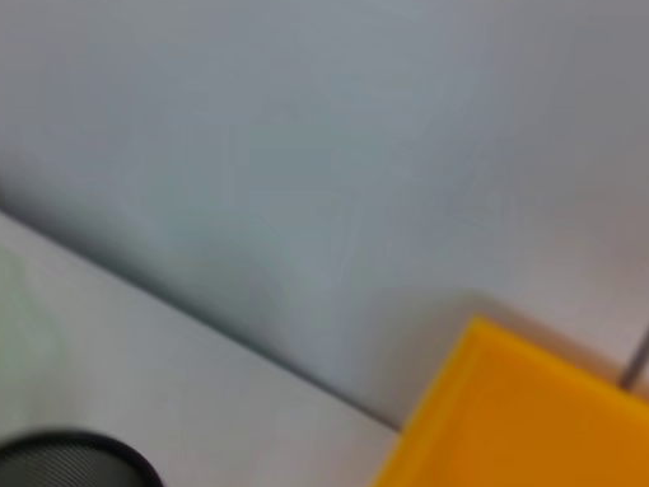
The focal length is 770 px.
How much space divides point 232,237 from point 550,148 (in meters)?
0.193

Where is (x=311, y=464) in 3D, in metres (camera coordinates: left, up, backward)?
(0.007, -0.118, -0.409)

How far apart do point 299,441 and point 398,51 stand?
0.219 metres

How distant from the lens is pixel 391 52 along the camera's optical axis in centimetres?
31.4

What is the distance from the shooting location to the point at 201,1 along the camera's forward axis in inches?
13.96

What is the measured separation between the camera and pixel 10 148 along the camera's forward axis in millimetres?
494

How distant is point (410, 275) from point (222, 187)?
0.113 m

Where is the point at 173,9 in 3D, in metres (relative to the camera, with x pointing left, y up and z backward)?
(0.070, 0.109, -0.365)

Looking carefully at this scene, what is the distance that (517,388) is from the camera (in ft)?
1.130

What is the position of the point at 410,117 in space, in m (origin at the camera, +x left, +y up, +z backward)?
(-0.036, 0.053, -0.324)

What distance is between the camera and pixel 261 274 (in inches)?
16.94

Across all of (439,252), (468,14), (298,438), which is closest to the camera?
(468,14)

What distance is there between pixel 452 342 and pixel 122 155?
21.1 cm

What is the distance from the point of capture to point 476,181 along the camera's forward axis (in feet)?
1.061

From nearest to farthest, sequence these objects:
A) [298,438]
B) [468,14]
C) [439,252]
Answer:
[468,14] → [439,252] → [298,438]

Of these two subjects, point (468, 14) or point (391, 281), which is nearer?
point (468, 14)

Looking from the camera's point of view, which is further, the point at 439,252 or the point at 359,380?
the point at 359,380

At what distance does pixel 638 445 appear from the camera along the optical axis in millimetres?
326

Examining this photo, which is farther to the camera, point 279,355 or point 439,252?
point 279,355

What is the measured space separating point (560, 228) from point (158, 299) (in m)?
0.274

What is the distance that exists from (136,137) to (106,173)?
0.044 meters

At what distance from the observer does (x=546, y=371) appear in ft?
1.091

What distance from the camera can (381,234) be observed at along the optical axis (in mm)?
367
